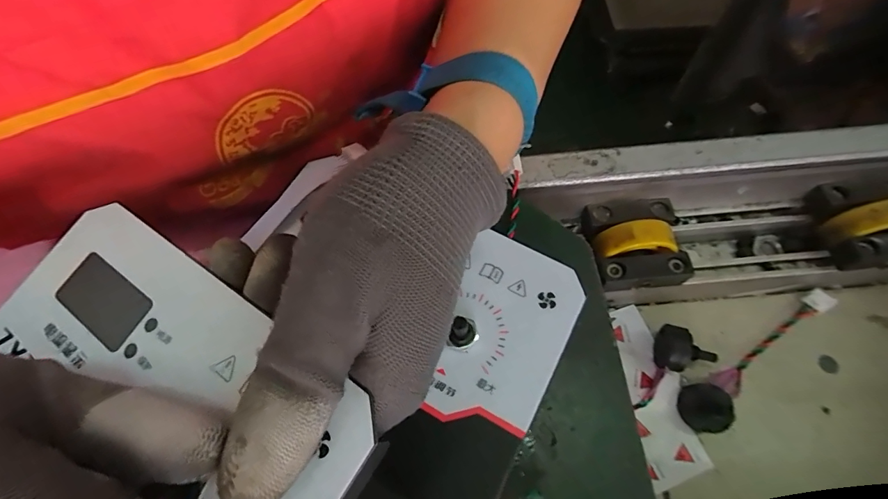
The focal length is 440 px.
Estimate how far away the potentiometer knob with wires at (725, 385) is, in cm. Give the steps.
Opposite edges: (681, 419), (837, 302)
Real size ≈ 12.1 cm
Size in the image = sqrt((837 - 681)^2 + (419 - 302)^2) = 195 px
Depth = focal length * real size / size in the image = 440 * 12.1 / 195 = 27.3 cm
